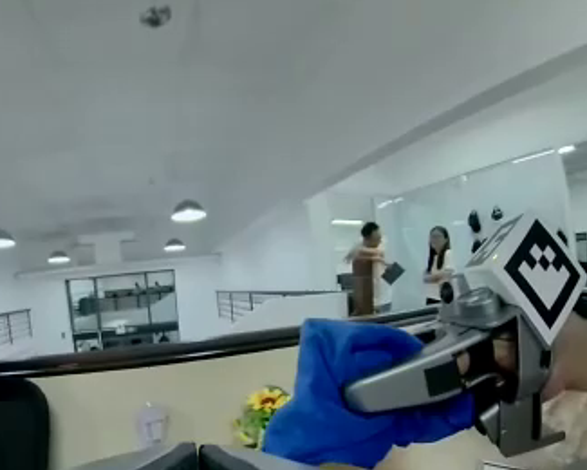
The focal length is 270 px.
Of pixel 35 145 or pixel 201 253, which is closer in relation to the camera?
pixel 35 145

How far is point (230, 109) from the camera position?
10.849 ft

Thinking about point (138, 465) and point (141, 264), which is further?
point (141, 264)

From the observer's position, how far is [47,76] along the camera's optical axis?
196.6 cm

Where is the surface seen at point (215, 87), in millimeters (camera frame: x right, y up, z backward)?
(-755, 1687, -2969)

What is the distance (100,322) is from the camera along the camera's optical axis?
16.590 feet

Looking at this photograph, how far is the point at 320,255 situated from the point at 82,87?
3.470 m

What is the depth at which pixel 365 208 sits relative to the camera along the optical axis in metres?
4.621

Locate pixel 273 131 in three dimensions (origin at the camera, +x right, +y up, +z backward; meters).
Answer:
(-0.212, 1.372, -3.722)

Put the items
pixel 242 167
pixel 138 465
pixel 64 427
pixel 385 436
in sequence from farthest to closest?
1. pixel 242 167
2. pixel 64 427
3. pixel 385 436
4. pixel 138 465

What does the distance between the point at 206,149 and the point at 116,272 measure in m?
3.712

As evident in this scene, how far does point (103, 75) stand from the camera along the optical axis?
2.292 m

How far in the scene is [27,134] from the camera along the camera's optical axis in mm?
2361

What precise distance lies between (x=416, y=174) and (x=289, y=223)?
6.635 feet

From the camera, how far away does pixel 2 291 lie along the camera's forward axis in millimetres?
3572

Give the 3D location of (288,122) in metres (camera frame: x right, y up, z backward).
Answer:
(-0.019, 1.385, -3.483)

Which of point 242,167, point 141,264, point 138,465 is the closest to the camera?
point 138,465

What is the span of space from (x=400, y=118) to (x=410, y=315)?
5.921 ft

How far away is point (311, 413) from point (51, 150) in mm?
4275

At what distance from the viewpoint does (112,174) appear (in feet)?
12.042

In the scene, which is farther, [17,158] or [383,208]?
[383,208]

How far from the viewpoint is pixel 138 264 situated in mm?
5535

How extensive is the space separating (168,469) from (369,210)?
477.9 centimetres
